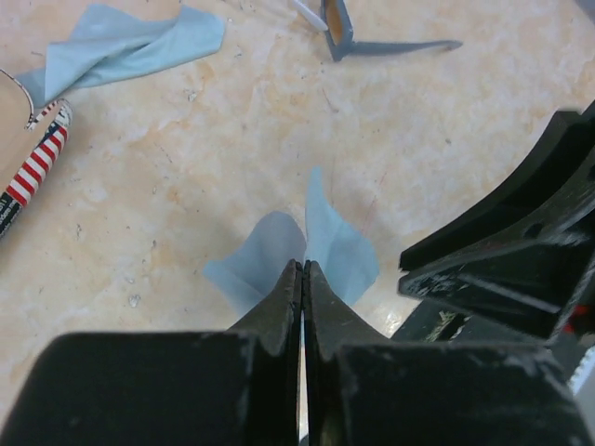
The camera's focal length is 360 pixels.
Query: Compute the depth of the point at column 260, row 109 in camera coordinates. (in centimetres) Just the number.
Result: 31.7
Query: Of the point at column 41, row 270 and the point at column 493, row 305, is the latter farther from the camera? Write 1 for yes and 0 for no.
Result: 0
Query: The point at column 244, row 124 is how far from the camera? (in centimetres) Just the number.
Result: 31.0
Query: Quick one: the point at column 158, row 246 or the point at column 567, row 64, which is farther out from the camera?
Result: point at column 567, row 64
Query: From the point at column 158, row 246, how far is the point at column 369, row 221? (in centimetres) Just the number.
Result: 17.7
